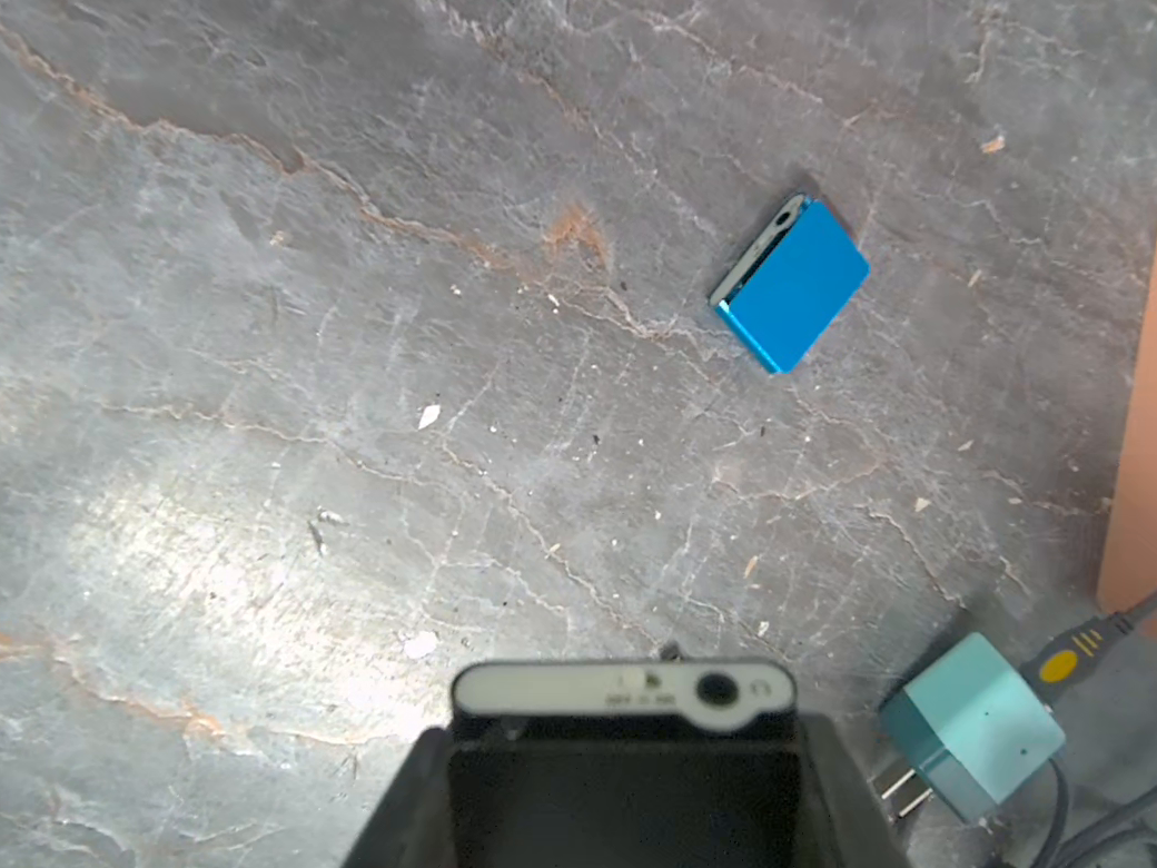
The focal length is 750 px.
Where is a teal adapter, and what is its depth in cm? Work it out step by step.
Pixel: (971, 723)
Edges: (917, 776), (1027, 680)
Apparent span = √((1027 − 917)² + (776 − 680)²) = 146 px
Actual span ≈ 4.6 cm
Distance from the camera = focal length × actual span / apparent span = 750 × 4.6 / 146 = 23.6 cm
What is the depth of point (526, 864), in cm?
8.6
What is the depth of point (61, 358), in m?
0.159
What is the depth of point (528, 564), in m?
0.204
